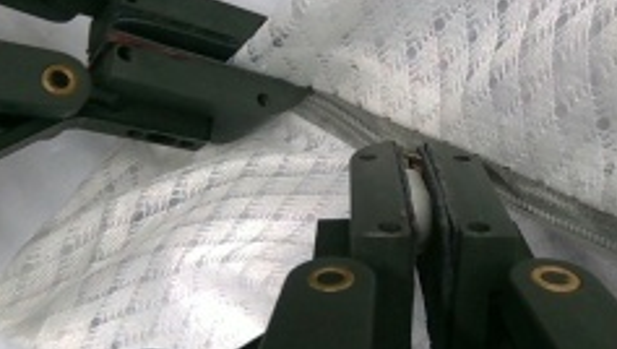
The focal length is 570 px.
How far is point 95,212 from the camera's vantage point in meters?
0.119

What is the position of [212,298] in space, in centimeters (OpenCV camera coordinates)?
(-1.8, 2.3, 10.8)

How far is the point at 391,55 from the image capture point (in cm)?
10.1

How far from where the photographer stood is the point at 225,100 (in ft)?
0.355

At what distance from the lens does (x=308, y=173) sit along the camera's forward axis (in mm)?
111

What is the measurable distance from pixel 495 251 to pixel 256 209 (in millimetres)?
53

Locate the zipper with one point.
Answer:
(615,248)

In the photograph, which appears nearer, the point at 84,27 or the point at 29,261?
the point at 29,261

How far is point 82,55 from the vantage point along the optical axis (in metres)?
0.153

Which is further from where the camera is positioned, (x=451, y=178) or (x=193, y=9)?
(x=193, y=9)

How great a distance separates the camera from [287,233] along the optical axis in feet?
0.360

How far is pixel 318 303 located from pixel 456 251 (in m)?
0.021

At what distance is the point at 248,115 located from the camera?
100mm

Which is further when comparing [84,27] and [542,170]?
[84,27]

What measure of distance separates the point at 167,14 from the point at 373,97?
40 millimetres

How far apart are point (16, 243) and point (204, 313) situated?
62 millimetres

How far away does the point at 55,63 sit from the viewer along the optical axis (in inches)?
3.68

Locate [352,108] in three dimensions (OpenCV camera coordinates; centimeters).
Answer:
(0.9, -1.3, 10.7)
